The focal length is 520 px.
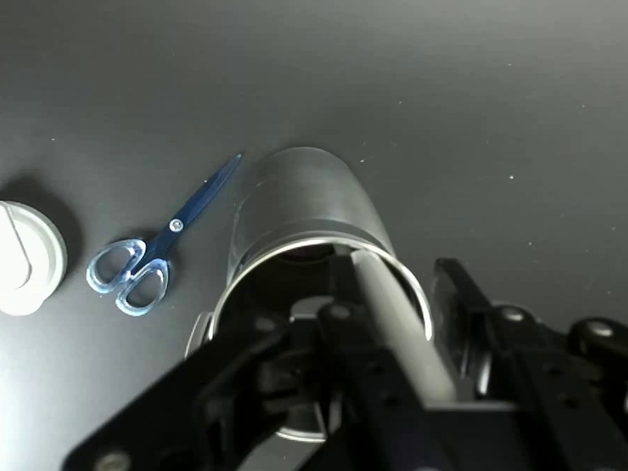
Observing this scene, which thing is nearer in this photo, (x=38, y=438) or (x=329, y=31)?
(x=329, y=31)

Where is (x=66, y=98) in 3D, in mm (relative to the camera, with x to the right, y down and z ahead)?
(-186, -103, 385)

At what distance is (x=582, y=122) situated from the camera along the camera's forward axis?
40.9cm

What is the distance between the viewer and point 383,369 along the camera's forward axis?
0.320ft

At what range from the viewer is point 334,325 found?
0.121 metres

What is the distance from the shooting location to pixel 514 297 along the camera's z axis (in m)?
0.449

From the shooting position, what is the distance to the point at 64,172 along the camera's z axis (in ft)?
1.314

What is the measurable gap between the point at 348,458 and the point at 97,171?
37.3cm

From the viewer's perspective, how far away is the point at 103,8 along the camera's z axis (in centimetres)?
36.9

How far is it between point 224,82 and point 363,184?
0.436 feet

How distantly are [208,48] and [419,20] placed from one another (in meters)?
0.157

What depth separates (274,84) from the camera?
15.32 inches

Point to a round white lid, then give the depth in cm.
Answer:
(6,258), 40.0 cm

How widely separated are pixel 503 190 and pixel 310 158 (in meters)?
0.162

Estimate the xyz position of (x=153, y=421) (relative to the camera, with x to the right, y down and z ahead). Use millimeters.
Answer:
(-27, 32, 88)

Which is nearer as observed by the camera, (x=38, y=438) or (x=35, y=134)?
(x=35, y=134)

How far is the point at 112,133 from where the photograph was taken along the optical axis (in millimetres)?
394

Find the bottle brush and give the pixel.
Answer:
(402,326)
